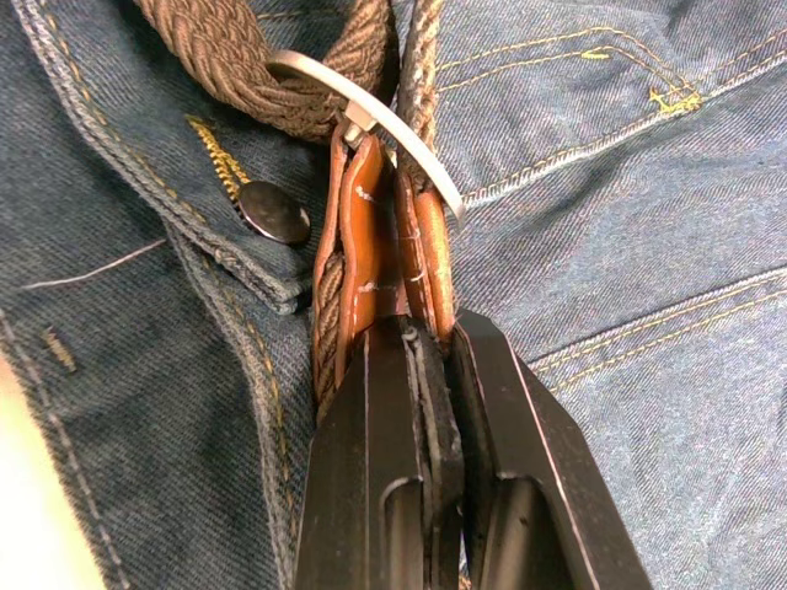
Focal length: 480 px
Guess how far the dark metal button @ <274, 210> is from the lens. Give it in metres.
0.094 m
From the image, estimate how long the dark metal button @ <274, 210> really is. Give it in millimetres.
16 mm
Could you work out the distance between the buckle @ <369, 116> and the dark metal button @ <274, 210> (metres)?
0.027 m
